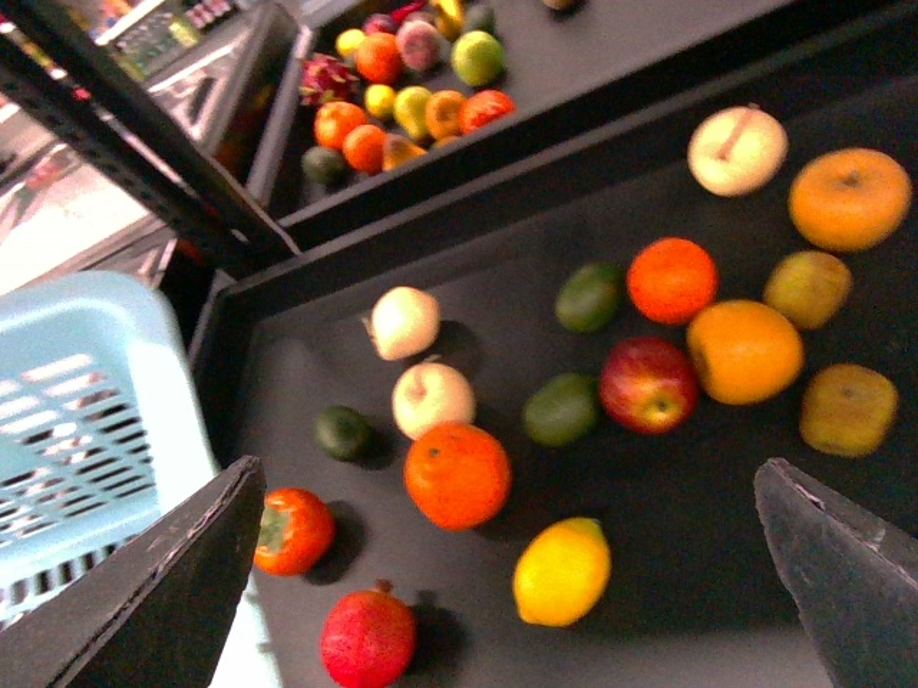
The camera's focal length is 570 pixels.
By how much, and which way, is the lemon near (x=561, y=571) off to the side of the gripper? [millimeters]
Centering the tool tip on the lemon near (x=561, y=571) calls for a sideways translation of 69 mm to the right.
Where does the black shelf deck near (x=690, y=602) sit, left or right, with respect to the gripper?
In the photo, the black shelf deck near (x=690, y=602) is found to the right of the gripper.
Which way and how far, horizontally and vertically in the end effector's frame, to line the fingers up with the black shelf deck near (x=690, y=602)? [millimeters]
Aligning the claw with the black shelf deck near (x=690, y=602) in the end effector's frame takes 166 mm to the right and 307 mm down.
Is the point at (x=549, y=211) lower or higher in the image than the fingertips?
The point at (x=549, y=211) is higher in the image.
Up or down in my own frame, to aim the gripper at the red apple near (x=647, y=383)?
To aim directly at the red apple near (x=647, y=383), the end effector must shift, in its own frame, down.
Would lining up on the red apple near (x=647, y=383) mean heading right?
yep
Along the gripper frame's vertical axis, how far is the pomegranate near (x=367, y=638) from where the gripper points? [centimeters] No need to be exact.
In the end effector's frame, the vertical correction needed to align with the pomegranate near (x=367, y=638) is 36 cm down.
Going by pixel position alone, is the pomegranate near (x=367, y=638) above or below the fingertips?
In the image, the pomegranate near (x=367, y=638) is below the fingertips.
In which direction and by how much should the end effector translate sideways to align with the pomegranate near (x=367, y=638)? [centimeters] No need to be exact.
The off-center distance of the pomegranate near (x=367, y=638) from the gripper centerline is 8 cm to the left.
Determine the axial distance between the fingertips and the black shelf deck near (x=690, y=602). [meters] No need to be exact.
Depth-wise, along the approach, the black shelf deck near (x=690, y=602) lies in front of the fingers by 0.20 m.
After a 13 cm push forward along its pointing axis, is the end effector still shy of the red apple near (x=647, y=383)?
yep
